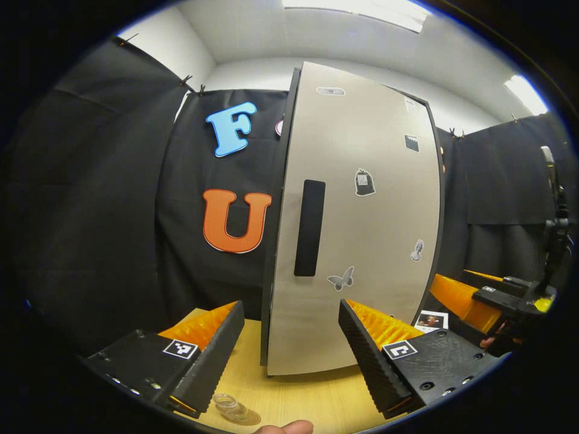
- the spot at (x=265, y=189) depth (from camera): 32 in.
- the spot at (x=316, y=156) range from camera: 13 in.
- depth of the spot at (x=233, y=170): 32 in.
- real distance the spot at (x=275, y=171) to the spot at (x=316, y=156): 3 in.
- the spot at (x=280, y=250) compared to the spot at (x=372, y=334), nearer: The spot at (x=372, y=334).
